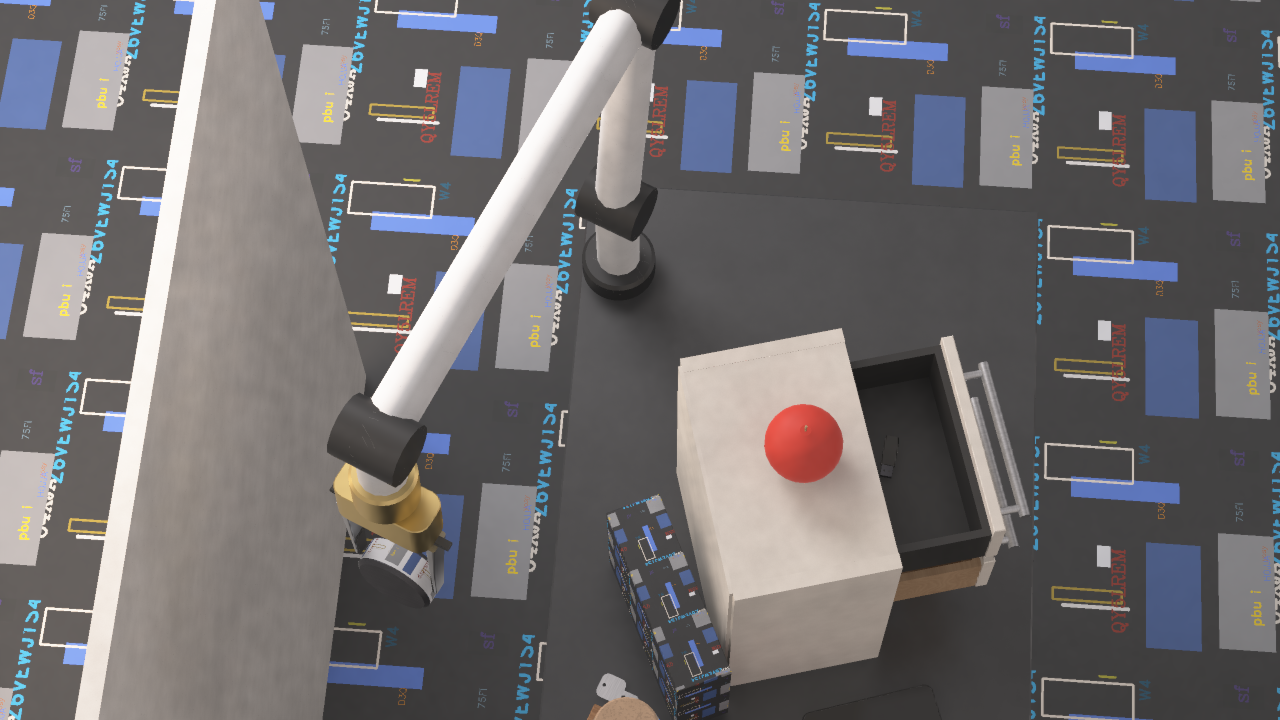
Going straight from the surface at (1212, 658) to the can at (397, 573) covers 1.34 meters.
The estimated distance from the box at (668, 611) to the surface at (23, 315) is 1.42 meters.
From where the picture was taken, the box at (668, 611) is about 2.55 meters away.
Looking through the camera, the can at (397, 573) is about 2.53 meters away.
